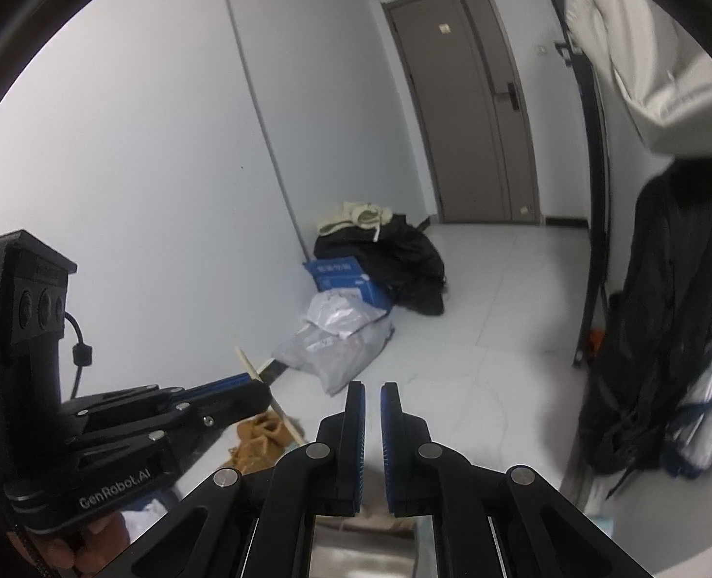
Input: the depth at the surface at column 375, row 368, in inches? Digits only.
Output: 43.7
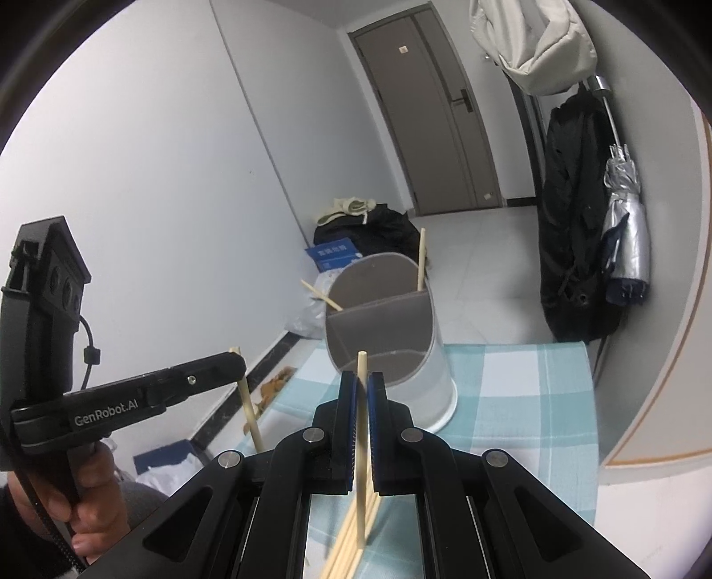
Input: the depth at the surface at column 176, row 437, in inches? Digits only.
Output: 31.8
